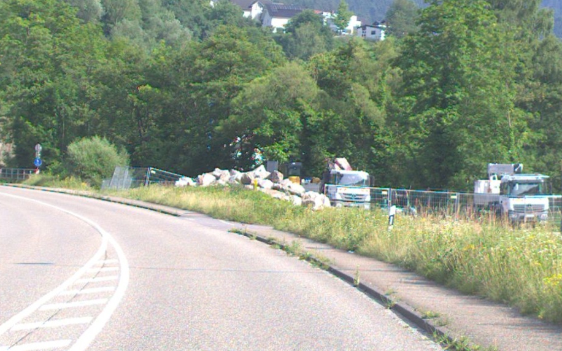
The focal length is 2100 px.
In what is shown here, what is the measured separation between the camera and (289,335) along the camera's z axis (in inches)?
877

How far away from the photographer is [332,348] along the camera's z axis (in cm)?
2052

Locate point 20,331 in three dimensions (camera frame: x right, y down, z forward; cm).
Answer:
(-285, 169, 2299)

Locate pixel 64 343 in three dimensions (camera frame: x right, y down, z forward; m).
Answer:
(-2.17, 1.67, 21.00)

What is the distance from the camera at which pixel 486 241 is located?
32980 mm

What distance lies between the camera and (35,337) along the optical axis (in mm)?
21966

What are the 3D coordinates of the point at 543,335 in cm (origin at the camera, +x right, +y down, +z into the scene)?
(264, 161, 2109)

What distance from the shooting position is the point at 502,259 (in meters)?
30.1

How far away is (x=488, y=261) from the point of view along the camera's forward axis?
30.8 m

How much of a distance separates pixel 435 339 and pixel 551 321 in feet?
6.84

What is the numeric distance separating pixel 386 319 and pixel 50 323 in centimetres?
397

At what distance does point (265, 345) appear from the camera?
2082 centimetres

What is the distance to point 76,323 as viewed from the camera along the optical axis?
24.4 metres

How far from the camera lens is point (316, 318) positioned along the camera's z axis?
25.2 metres
